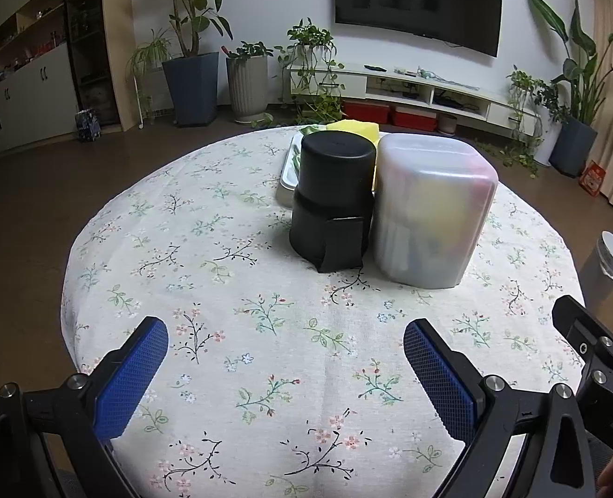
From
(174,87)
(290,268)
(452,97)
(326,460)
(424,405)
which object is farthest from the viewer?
(452,97)

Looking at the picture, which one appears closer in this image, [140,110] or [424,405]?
[424,405]

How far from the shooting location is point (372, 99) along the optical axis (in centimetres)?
184.0

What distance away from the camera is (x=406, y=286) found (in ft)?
0.90

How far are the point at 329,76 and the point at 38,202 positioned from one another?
6.679ft

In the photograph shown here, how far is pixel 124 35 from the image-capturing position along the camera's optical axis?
4.870 feet

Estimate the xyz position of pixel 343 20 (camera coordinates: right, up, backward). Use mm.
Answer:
(297, 1607, -1551)

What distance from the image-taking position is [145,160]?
1.49m

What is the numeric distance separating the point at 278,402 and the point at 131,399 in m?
0.14

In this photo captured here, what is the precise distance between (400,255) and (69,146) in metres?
2.85

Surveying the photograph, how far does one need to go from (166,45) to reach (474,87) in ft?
7.95

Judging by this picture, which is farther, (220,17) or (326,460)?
(220,17)

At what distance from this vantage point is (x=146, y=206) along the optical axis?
34.9cm

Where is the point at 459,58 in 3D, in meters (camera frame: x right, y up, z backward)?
(1.236, 1.458, -1.645)

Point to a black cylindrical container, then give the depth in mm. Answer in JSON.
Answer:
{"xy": [335, 199], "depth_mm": 247}

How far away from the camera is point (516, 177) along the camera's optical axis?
4.962 feet

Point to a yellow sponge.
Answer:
(354,127)

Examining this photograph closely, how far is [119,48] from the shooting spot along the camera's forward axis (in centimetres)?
149.5

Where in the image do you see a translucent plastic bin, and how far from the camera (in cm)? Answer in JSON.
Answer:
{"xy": [432, 209], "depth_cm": 21.8}

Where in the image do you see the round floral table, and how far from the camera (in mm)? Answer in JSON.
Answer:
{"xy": [268, 360], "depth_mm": 211}

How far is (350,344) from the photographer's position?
224 mm
